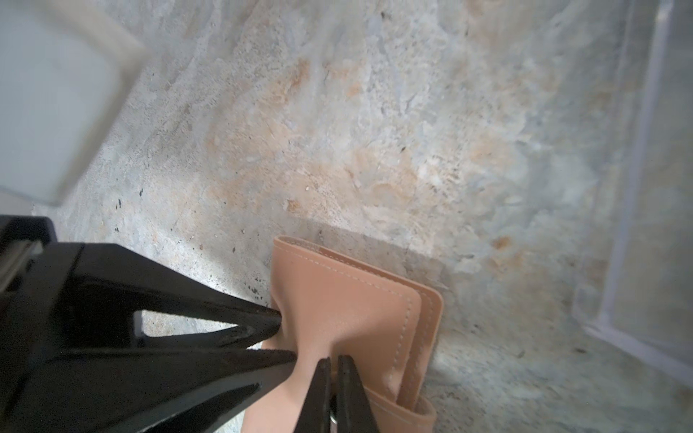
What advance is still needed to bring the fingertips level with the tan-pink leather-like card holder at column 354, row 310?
15 mm
